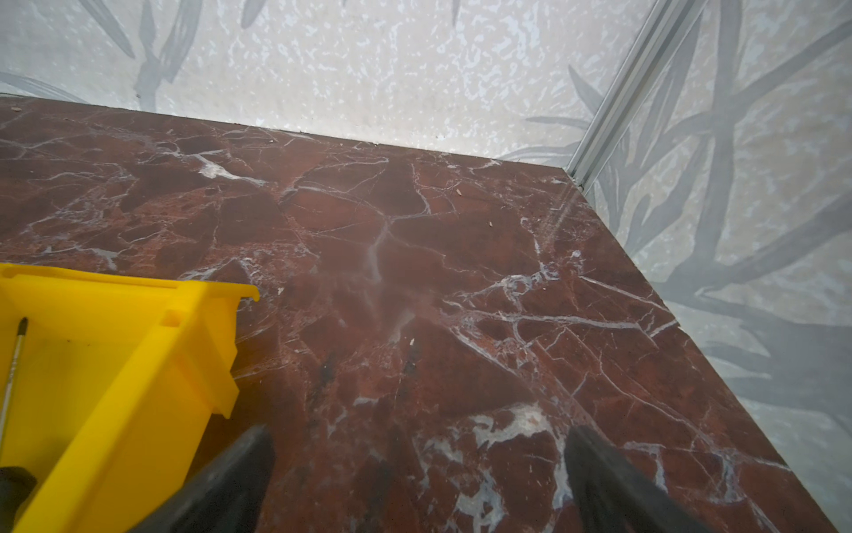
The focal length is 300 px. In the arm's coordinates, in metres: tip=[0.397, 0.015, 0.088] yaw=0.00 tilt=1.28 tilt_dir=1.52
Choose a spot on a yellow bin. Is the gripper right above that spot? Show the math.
Yellow bin: pixel (122, 376)
Going straight down, the gripper lands at: (388, 499)
Offset right in the picture ≈ -0.093 m
Offset up in the picture ≈ 0.014 m
Picture right, in the arm's axes = (cos(yaw), sin(yaw)) = (cos(0.00), sin(0.00)) = (1.000, 0.000)
Picture up, in the arm's axes = (-sin(yaw), cos(yaw)) = (0.000, 1.000)
Move = offset right × picture right + offset up × picture up = -0.093 × (1.000, 0.000) + 0.014 × (0.000, 1.000) = (-0.093, 0.014) m
Target = tip + move = (0.397, 0.015) + (-0.093, 0.014) = (0.304, 0.029) m
Distance to move = √((-0.093)² + 0.014²) = 0.094 m
Lined up (within 0.02 m)? 0.094 ≥ 0.02, so no
